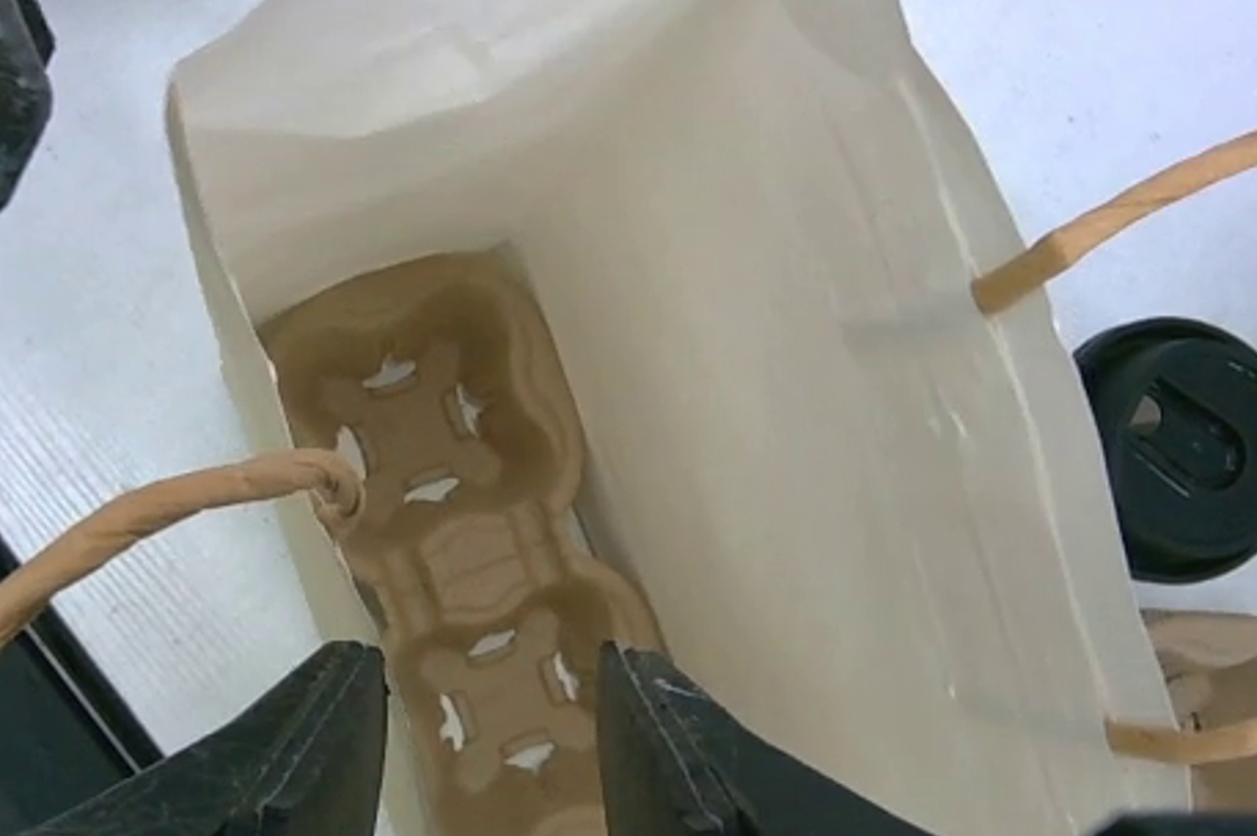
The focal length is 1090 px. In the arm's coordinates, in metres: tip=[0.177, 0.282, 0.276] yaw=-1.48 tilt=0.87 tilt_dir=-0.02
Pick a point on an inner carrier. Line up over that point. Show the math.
Inner carrier: at (457, 554)
Where the gripper would land: (398, 515)
Gap right in the image ≈ 0.020 m
Gap up in the image ≈ -0.013 m
Image right, in the arm's axes = (cos(yaw), sin(yaw)) = (cos(-1.48), sin(-1.48)) = (0.091, -0.996)
Image up, in the arm's axes = (-sin(yaw), cos(yaw)) = (0.996, 0.091)
Move = gap right · image right + gap up · image up = 0.020 · (0.091, -0.996) + (-0.013) · (0.996, 0.091) = (-0.011, -0.021) m
New position = tip + move = (0.177, 0.282) + (-0.011, -0.021) = (0.166, 0.261) m
Length of the move = √((-0.011)² + (-0.021)²) = 0.024 m
Lined up already (within 0.02 m)? 0.024 ≥ 0.02, so no
